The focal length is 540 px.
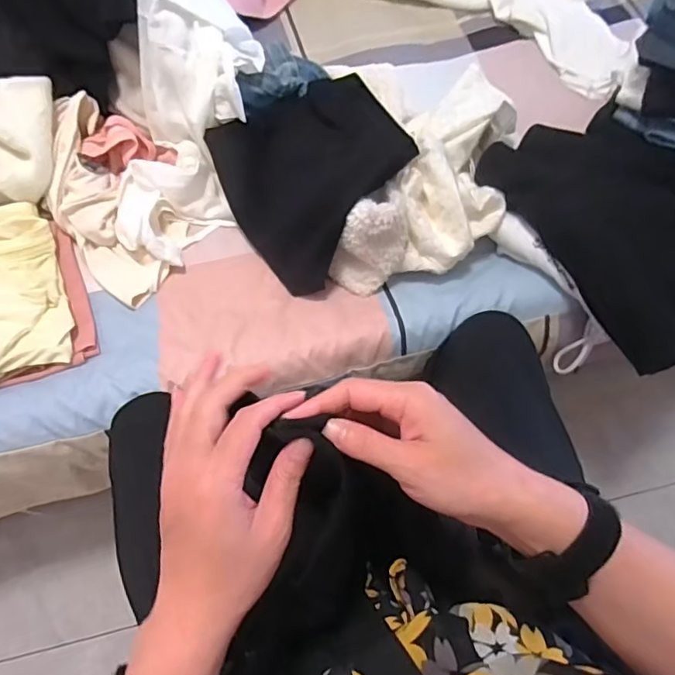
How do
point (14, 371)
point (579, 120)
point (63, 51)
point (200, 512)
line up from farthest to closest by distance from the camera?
point (579, 120) → point (63, 51) → point (14, 371) → point (200, 512)

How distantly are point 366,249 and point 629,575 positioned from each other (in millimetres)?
504

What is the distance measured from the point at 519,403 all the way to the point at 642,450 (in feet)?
2.203

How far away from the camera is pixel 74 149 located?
806 millimetres

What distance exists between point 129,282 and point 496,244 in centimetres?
54.3

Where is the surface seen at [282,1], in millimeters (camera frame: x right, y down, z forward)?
(-103, -628, 1053)

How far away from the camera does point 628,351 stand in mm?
689

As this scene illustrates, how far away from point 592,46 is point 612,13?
0.570ft

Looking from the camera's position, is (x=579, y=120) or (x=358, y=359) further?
(x=579, y=120)

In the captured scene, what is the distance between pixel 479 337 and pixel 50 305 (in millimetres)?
578

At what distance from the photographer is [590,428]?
1.169 m

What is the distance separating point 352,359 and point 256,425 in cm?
42.3

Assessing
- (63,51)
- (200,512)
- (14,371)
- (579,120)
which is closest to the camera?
(200,512)

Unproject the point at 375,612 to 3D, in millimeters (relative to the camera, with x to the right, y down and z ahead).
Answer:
(28, 200, 382)

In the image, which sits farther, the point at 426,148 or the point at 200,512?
the point at 426,148

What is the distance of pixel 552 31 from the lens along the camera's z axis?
1009 millimetres

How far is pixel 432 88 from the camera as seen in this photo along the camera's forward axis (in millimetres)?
1022

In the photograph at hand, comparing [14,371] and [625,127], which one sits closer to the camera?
[14,371]

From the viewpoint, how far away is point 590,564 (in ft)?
0.972

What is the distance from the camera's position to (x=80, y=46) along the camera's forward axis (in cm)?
79.9

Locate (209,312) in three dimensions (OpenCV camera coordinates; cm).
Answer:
(-17.9, -3.3, 75.9)

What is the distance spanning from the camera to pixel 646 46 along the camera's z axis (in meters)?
0.733

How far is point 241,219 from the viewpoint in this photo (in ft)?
2.683
